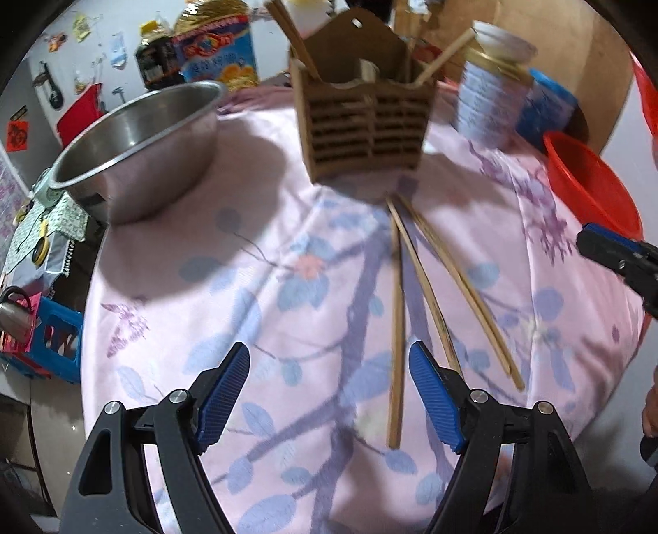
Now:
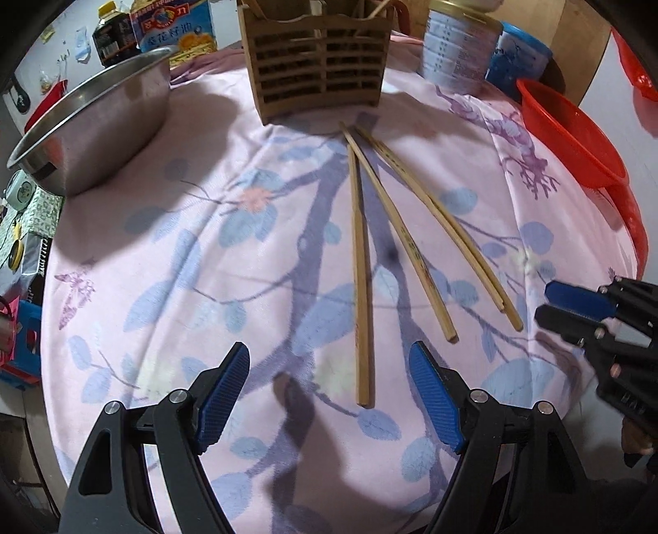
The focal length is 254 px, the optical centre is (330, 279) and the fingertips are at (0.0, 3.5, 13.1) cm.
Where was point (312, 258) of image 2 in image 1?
[359, 328]
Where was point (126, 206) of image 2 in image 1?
[179, 249]
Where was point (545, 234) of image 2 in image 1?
[556, 300]
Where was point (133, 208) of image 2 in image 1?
[186, 253]
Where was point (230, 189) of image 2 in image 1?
[285, 252]
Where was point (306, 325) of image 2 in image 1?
[351, 384]
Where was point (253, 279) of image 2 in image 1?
[309, 343]
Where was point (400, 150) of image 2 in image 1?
[436, 222]
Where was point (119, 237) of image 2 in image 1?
[173, 280]
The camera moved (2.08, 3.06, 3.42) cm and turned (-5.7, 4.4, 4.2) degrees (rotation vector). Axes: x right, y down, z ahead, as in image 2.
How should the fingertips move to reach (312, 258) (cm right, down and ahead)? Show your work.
In image 1: (359, 328)
Lens distortion: small
Without the rotation = (359, 328) rotated by (5.7, -4.4, -4.2) degrees = (342, 300)
Disparity in y = 300 - 258 = 42 px
Pixels from centre = 300 - 279 = 21 px
Depth = (focal length * move down - pixels from centre * move ahead) / disparity = (254 * 3.06 - 21 * 3.42) / 42 = (777.24 - 71.82) / 42 = 705.42 / 42 = 16.8 cm
Right of the camera = (x - centre x) * depth / focal length = (312 - 330) * 16.8 / 254 = -1.2 cm
Down from the camera = (y - centre y) * depth / focal length = (258 - 279) * 16.8 / 254 = -1.4 cm
From the fingertips = (right, down, depth) - fingertips = (-1.2, -1.4, 16.8) - (0.0, 3.5, 13.1) = (-1.2, -4.9, 3.7) cm
If I closed now, would that point be between the fingertips? no
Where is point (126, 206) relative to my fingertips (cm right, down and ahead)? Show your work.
In image 1: (179, 249)
Lens distortion: too large to triangulate
Depth by eye ~ 18.0 cm
Right of the camera ~ -19.9 cm
Down from the camera ~ -7.2 cm
From the fingertips = (right, down, depth) - fingertips = (-19.9, -7.2, 18.0) - (0.0, 3.5, 13.1) = (-19.9, -10.7, 4.9) cm
If I closed now, would that point be between the fingertips? no
